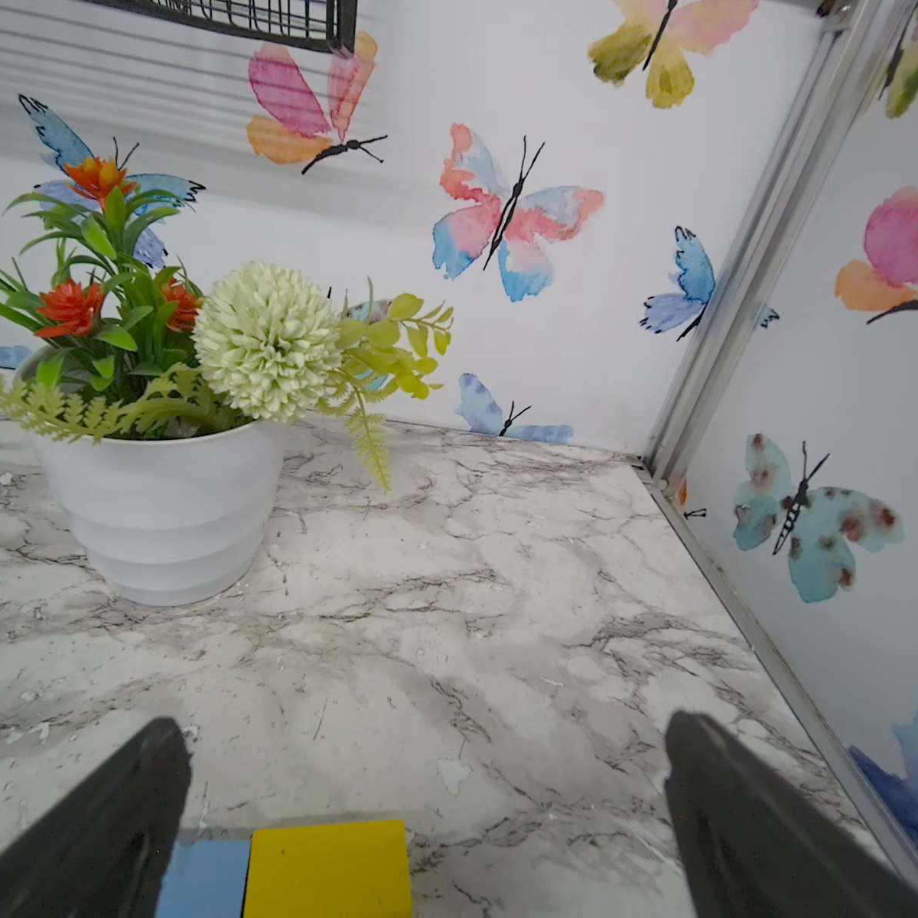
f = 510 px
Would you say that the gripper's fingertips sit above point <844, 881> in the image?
yes

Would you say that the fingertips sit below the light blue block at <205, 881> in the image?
no

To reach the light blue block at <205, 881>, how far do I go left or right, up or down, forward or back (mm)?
left: 77, down: 122 and forward: 38

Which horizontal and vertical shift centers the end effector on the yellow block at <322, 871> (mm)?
left: 36 and down: 128

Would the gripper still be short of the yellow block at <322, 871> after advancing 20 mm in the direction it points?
yes

